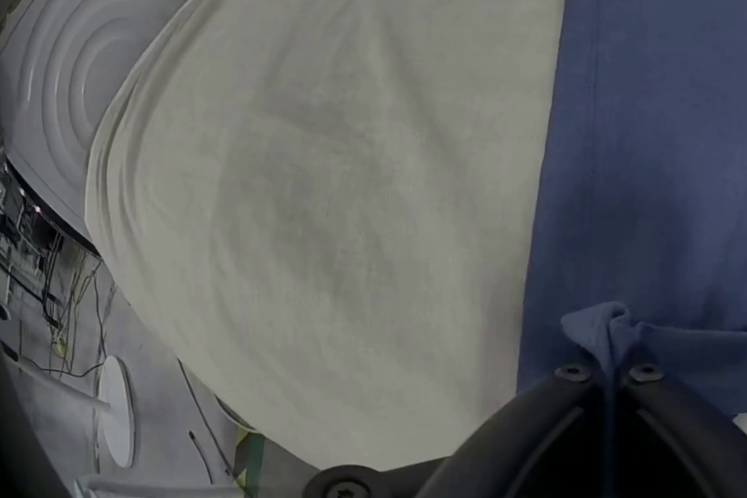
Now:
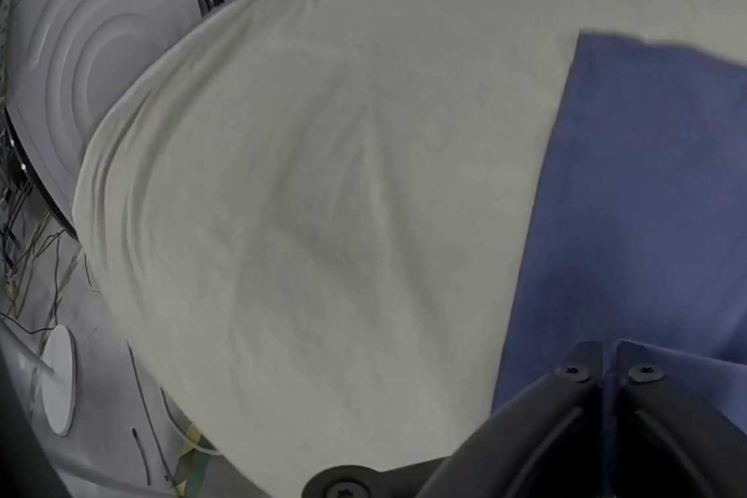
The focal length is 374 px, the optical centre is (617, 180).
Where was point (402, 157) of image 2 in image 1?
[404, 14]
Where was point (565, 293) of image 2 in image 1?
[615, 102]
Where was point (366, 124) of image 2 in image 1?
[363, 0]
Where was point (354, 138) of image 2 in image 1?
[350, 15]
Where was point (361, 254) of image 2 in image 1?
[359, 111]
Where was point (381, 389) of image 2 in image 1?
[381, 258]
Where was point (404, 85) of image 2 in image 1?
out of view
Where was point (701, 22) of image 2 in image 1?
out of view
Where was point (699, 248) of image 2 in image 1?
out of view
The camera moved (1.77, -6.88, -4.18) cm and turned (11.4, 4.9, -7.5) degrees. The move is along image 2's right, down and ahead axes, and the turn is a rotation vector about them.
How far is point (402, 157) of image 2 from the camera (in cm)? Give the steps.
Same point in image 1: (404, 14)
Lens distortion: too large to triangulate
Depth ≈ 25.4 cm
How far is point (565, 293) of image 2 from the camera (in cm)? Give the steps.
Same point in image 1: (615, 102)
Lens distortion: small
With the camera's turn undone = (615, 102) rotated by (-11.4, -4.9, 7.5) degrees = (589, 176)
Disparity in y = 176 - 293 = -117 px
Pixels from centre = 176 - 180 = -4 px
Depth = (focal length * move down - pixels from centre * move ahead) / disparity = (374 * (-6.88) - (-4) * (-4.18)) / (-117) = (-2573.12 - 16.72) / (-117) = -2589.84 / (-117) = 22.1 cm
